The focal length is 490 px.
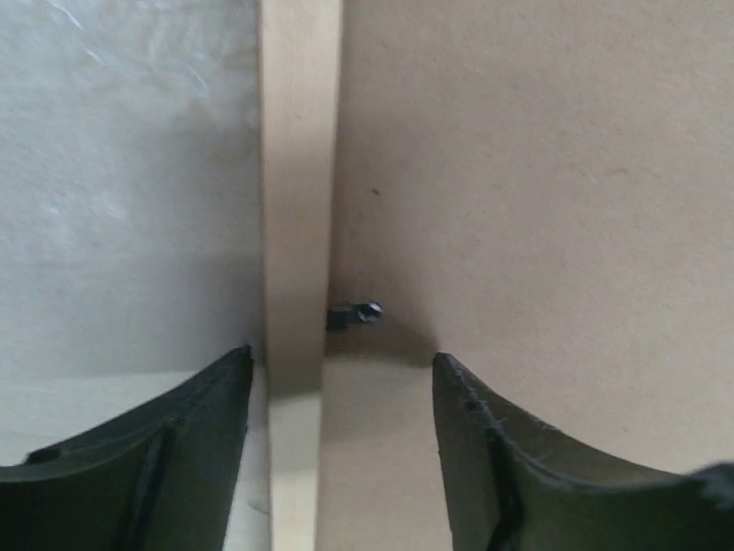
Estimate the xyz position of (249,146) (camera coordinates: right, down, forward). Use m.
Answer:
(-0.028, -0.031, 0.119)

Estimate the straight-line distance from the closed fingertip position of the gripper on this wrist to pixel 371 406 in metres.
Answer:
0.031

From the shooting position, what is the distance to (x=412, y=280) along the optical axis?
14.9 cm

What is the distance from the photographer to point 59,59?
0.335ft

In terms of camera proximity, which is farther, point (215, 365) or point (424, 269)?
point (424, 269)

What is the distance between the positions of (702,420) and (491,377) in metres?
0.108

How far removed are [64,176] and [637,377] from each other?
20.0cm

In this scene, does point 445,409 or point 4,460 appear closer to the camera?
point 445,409

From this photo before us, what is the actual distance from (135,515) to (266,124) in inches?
3.07

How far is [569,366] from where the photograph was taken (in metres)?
0.180

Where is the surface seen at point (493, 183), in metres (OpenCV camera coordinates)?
(0.036, -0.026, 0.138)

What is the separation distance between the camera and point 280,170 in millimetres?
113

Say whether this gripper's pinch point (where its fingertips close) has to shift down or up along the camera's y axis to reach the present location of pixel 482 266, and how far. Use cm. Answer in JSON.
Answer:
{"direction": "up", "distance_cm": 2.8}

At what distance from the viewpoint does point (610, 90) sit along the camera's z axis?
0.131 m

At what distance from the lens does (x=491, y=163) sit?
135 mm

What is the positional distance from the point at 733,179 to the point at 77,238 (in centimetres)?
19.2

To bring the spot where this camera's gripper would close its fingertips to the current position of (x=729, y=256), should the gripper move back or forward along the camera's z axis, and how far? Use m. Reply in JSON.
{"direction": "forward", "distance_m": 0.021}

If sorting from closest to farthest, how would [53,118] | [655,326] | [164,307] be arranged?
[53,118] < [164,307] < [655,326]

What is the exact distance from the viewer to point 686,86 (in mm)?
135

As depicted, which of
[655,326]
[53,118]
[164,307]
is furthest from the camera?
[655,326]

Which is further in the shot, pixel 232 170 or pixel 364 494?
pixel 364 494

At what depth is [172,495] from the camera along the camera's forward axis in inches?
3.31

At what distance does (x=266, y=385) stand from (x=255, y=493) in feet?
0.204

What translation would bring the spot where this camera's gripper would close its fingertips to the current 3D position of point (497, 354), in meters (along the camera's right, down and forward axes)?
(0.053, 0.002, 0.023)

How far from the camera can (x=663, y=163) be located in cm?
14.6

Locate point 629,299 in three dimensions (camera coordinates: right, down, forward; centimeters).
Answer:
(9.1, 0.8, 17.0)

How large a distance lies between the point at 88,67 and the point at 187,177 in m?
0.030
